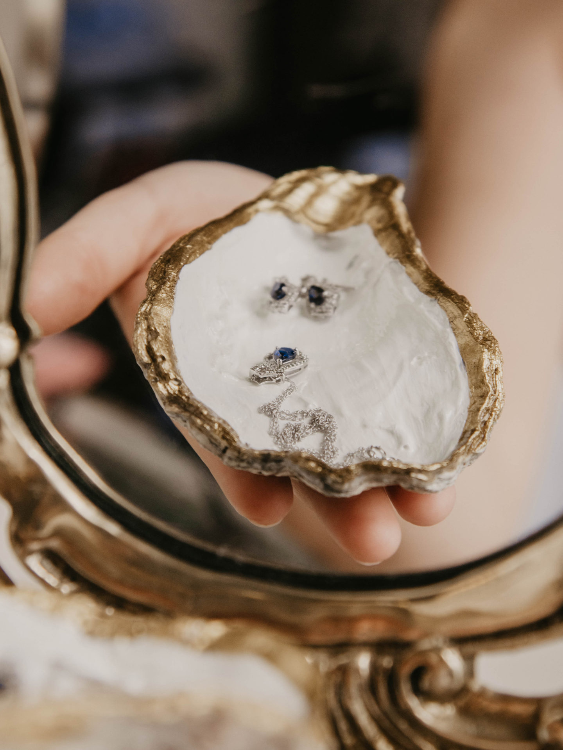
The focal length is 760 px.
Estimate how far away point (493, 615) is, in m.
0.187
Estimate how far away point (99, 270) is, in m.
0.184
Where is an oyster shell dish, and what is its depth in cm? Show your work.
Pixel: (337, 356)
Opposite edges: (160, 257), (491, 428)
Size in the image = sqrt((491 - 160)^2 + (428 - 257)^2) = 373 px
Physical size ≈ 8.1 cm
Distance from the camera = focal length * physical size / size in the image = 760 * 8.1 / 373 = 16.5 cm
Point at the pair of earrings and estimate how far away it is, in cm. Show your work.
Pixel: (307, 292)
Opposite edges: (269, 294), (339, 298)
Size in the image = sqrt((339 - 269)^2 + (298 - 294)^2) = 70 px
Physical size ≈ 1.7 cm
Distance from the camera = focal length * physical size / size in the image = 760 * 1.7 / 70 = 18.5 cm
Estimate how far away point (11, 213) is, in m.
0.201
